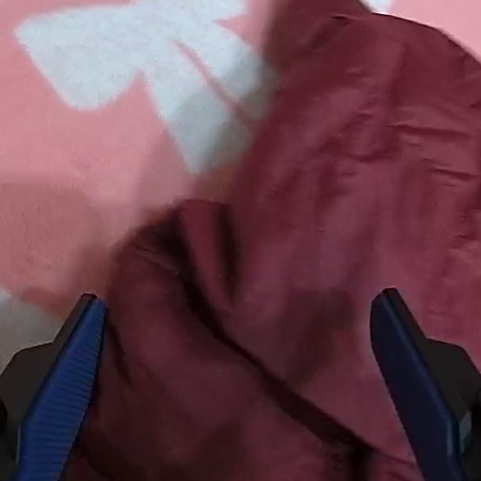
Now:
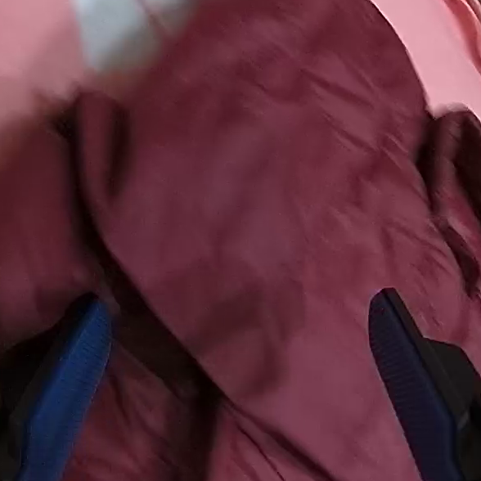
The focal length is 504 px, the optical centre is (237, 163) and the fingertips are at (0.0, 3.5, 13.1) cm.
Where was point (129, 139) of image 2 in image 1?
[235, 234]
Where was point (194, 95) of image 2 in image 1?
[287, 180]
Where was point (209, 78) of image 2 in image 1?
[298, 160]
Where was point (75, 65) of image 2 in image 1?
[178, 175]
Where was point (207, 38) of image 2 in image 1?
[289, 123]
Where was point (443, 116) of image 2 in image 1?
out of view
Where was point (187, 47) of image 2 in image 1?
[274, 134]
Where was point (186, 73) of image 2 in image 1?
[276, 160]
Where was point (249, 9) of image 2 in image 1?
[321, 82]
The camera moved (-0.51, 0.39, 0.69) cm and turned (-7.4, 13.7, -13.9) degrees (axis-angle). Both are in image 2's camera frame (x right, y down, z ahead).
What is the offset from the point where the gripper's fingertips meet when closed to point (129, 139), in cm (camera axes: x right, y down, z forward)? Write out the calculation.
In image 1: (235, 234)
Lens distortion: too large to triangulate
Depth by eye ≈ 13.0 cm
Right of the camera = (x - centre x) · depth / focal length = (129 - 237) · 13.0 / 504 = -2.8 cm
Down from the camera = (y - centre y) · depth / focal length = (139 - 163) · 13.0 / 504 = -0.6 cm
Offset = (right, down, depth) - fingertips = (-2.8, -0.6, 13.0) - (0.0, 3.5, 13.1) = (-2.8, -4.1, -0.1) cm
Would closing now pinch that exact spot? no
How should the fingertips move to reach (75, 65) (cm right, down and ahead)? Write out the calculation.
In image 1: (178, 175)
Lens distortion: too large to triangulate
Depth by eye ≈ 14.2 cm
Right of the camera ≈ -4.8 cm
Down from the camera ≈ -2.9 cm
Offset = (right, down, depth) - fingertips = (-4.8, -2.9, 14.2) - (0.0, 3.5, 13.1) = (-4.8, -6.4, 1.1) cm
Would closing now pinch that exact spot? no
